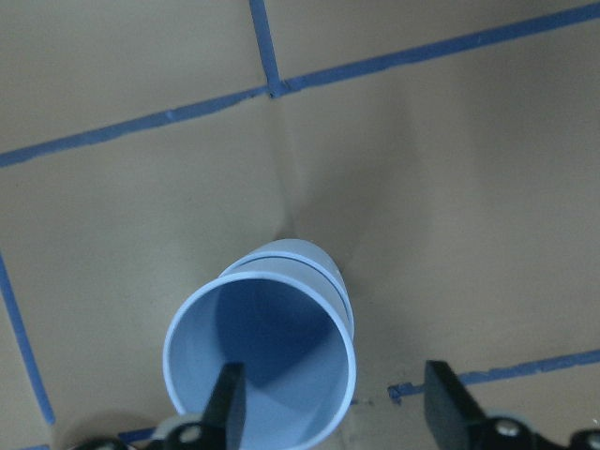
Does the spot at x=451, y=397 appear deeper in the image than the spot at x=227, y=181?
no
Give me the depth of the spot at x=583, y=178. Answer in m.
about 0.299 m
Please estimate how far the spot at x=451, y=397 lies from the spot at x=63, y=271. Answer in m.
about 0.313 m
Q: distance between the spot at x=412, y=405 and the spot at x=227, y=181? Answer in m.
about 0.220 m
